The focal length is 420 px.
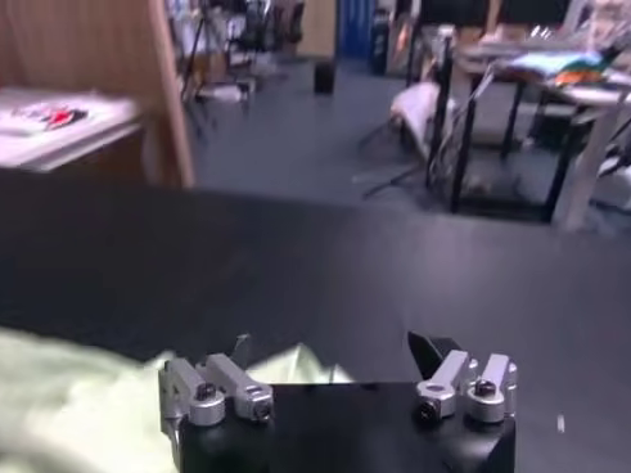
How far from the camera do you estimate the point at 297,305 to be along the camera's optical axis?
0.42m

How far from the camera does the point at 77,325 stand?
38.7 centimetres

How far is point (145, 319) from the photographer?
397 mm

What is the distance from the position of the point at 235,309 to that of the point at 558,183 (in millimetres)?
2209

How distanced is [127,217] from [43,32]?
4.012ft

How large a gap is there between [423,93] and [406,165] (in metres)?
0.60

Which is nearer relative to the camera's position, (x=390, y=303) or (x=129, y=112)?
(x=390, y=303)

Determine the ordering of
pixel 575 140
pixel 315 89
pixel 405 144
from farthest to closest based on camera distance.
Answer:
pixel 315 89 → pixel 405 144 → pixel 575 140

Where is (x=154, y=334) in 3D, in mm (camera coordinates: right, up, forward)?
(-146, -89, 380)

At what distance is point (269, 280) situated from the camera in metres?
0.45

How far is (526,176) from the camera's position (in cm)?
286.4

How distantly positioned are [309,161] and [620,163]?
1.92 metres

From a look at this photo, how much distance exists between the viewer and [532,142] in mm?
3494

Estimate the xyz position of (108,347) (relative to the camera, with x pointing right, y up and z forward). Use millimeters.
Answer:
(-182, -97, 365)

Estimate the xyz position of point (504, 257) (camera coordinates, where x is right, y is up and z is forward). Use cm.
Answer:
(22.0, -2.5, 49.4)

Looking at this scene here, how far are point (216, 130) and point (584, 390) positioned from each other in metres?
3.75

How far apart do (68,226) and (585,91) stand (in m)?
1.46

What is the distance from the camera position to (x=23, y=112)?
3.281ft

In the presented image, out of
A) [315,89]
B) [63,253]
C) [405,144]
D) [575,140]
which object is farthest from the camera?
[315,89]

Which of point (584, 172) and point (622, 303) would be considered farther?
point (584, 172)

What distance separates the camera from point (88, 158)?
100.9cm

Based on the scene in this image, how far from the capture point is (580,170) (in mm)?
1485

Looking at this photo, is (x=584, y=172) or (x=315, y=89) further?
(x=315, y=89)
